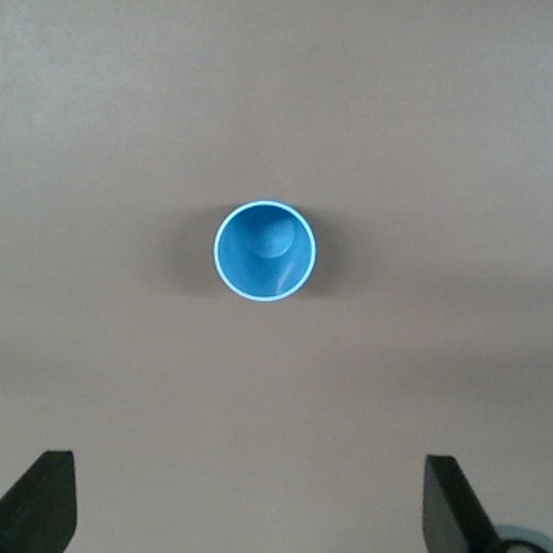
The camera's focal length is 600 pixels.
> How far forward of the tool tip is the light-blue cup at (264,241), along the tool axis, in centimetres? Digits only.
40.2
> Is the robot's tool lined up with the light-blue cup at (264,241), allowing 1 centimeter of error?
No
